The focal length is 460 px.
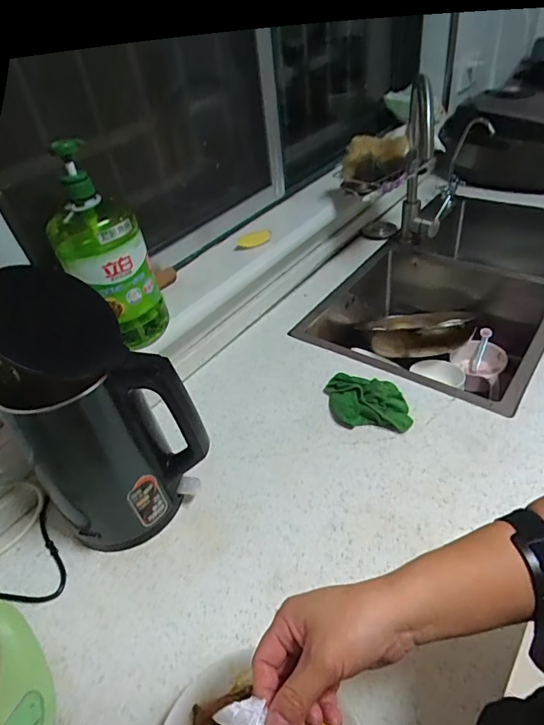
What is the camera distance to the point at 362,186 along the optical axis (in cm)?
84.4

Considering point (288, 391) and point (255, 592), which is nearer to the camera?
point (255, 592)

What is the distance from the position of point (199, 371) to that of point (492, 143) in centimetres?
77.4

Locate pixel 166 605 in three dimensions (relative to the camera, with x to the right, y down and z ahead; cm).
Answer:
(-12.1, 27.7, 52.5)

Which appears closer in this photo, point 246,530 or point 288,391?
point 246,530

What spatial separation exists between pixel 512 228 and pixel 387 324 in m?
0.411

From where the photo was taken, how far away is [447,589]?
11.80 inches

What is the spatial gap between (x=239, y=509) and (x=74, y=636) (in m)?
0.228

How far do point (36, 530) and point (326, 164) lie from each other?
0.852m

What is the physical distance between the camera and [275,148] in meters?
0.898

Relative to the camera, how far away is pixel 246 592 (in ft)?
1.714

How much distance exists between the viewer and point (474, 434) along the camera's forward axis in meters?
0.647

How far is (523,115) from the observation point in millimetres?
920

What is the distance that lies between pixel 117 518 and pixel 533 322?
922 millimetres

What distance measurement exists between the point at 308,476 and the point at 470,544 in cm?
32.5

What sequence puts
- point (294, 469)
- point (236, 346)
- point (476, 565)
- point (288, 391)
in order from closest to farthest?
point (476, 565)
point (294, 469)
point (288, 391)
point (236, 346)

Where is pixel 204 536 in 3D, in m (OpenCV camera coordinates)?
(-0.086, 0.219, 0.578)

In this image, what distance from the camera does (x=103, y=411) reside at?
49.2cm

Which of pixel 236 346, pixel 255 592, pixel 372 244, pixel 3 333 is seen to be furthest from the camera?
pixel 372 244

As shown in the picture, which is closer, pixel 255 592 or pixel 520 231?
pixel 255 592

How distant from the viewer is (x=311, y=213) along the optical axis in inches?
34.29

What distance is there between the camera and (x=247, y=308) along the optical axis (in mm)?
872

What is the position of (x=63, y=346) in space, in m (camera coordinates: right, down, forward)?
(-0.204, -0.015, 0.451)
